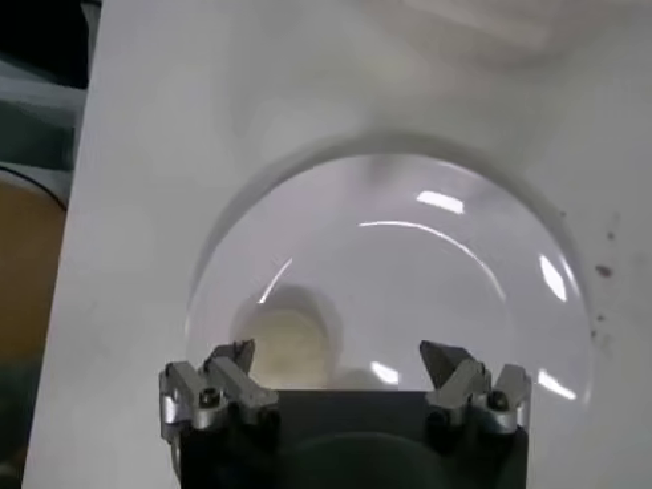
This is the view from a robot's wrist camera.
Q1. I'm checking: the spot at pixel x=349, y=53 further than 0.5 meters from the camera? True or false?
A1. False

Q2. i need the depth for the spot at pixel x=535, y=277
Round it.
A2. 34 centimeters

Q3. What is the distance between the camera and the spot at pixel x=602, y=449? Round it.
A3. 36 centimeters

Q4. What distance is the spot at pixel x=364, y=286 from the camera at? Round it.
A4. 35 centimeters

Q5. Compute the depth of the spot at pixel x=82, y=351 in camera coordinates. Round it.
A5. 36 centimeters

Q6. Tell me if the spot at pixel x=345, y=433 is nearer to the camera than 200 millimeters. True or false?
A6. True

